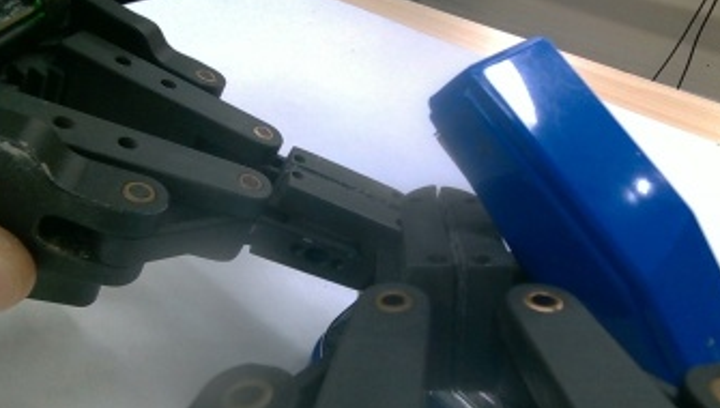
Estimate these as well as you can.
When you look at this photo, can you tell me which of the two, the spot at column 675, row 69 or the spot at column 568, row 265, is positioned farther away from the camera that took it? the spot at column 675, row 69
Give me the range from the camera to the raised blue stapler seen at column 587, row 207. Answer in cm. 6.4 centimeters
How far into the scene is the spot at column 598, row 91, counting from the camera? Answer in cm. 31.1 centimeters
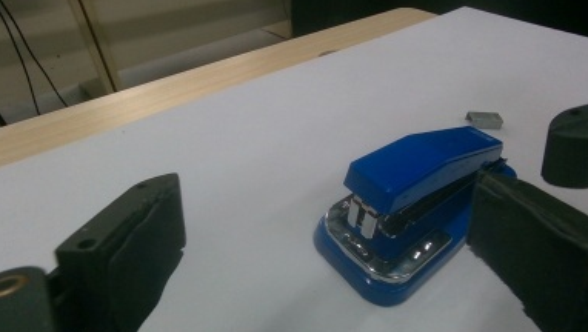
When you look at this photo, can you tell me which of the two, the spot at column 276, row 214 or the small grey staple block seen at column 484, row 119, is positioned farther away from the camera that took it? the small grey staple block seen at column 484, row 119
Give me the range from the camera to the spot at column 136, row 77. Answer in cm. 133.6 centimeters
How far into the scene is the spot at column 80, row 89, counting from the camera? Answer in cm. 128.2 centimeters
